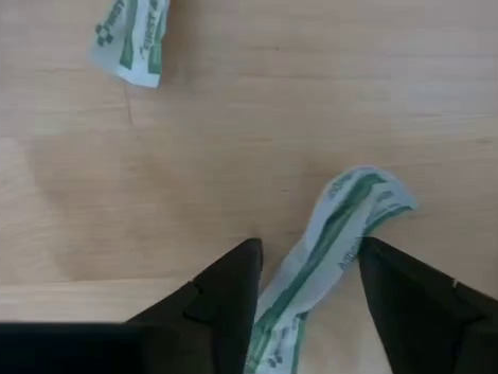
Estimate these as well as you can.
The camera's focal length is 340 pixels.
sideways move to the green-striped packet at (365, 197)	right: 18 millimetres
gripper advance to level with the green-striped packet at (365, 197)	7 millimetres
